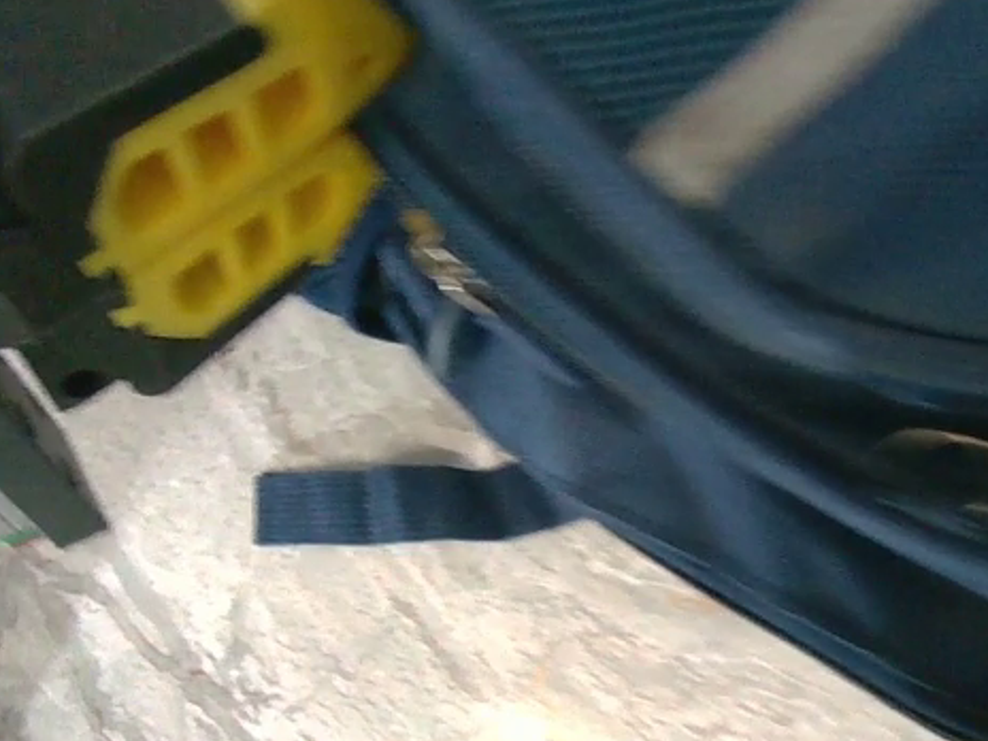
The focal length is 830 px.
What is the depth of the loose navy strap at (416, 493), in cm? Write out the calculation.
Real size: about 2.4 cm
Opposite edges: (416, 464), (417, 541)
Size in pixels = sqrt((417 - 416)^2 + (541 - 464)^2) = 77 px
Depth = focal length * real size / size in pixels = 830 * 2.4 / 77 = 25.9 cm
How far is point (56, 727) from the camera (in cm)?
33.4
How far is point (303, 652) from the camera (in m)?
0.284
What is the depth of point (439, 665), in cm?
26.2
